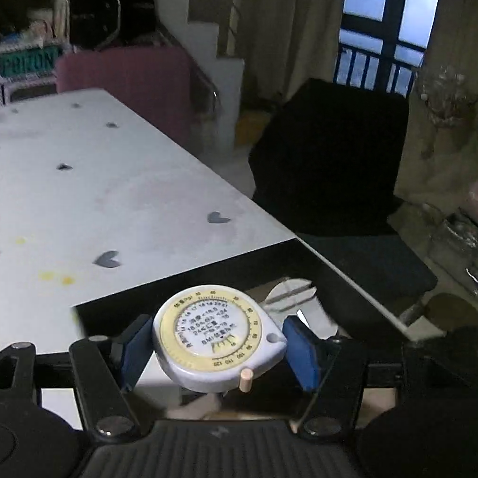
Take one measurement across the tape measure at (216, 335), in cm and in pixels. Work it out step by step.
Physical span ≈ 4.6 cm
Edges: (164, 373), (259, 305)
Span in pixels = √((259 - 164)² + (373 - 305)²) = 117 px
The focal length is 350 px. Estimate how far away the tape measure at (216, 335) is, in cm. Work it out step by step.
Depth = focal length × physical span / span in pixels = 350 × 4.6 / 117 = 13.8 cm
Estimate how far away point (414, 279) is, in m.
0.882
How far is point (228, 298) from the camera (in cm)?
14.3
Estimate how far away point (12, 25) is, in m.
1.459
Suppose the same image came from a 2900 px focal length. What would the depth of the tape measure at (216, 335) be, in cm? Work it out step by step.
Depth = focal length × physical span / span in pixels = 2900 × 4.6 / 117 = 114.0 cm
